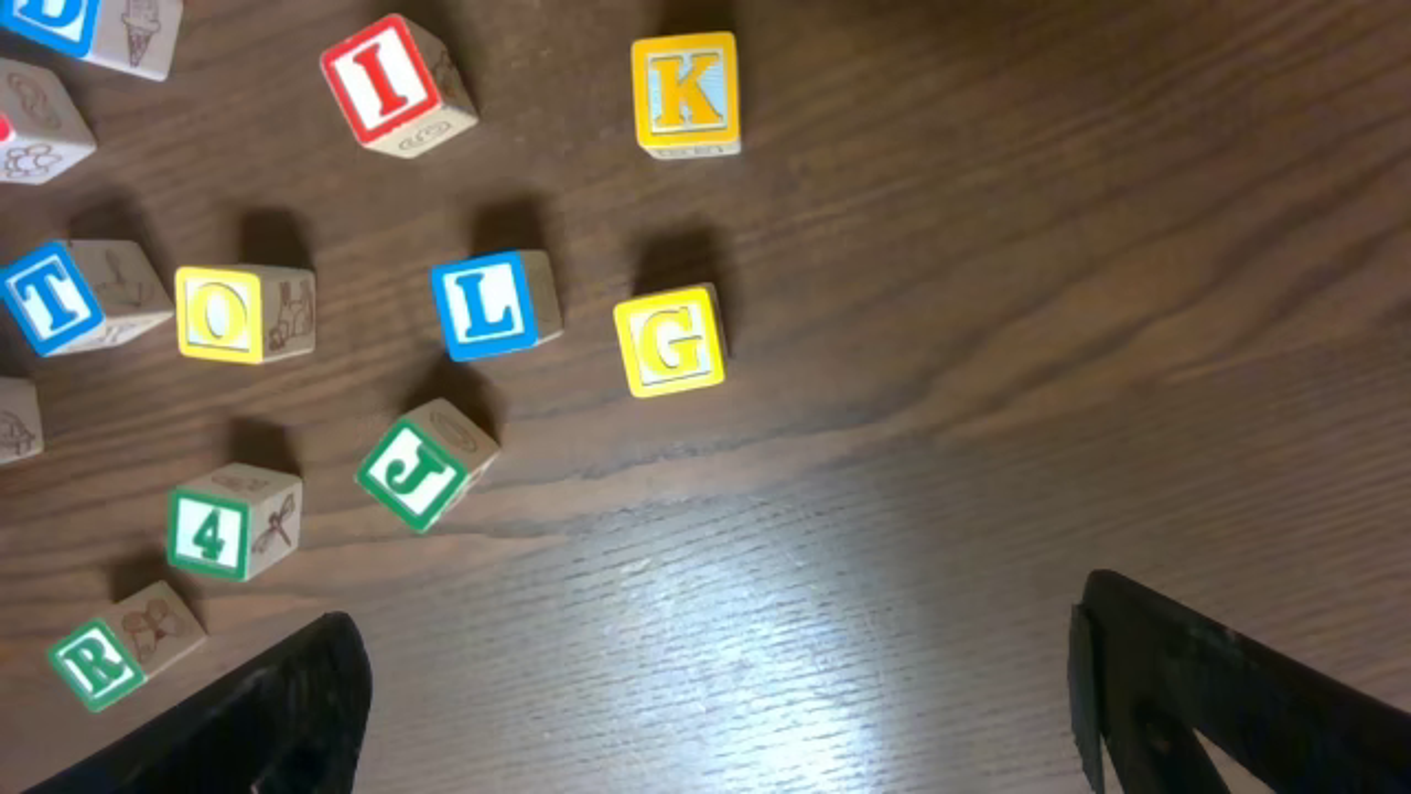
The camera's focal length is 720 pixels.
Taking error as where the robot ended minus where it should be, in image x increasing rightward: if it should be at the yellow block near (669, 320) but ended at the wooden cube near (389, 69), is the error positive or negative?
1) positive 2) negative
2) negative
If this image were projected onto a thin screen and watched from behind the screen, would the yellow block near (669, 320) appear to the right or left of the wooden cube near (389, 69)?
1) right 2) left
2) left
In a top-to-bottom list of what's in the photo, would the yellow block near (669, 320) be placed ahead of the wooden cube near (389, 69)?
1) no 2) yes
1) no
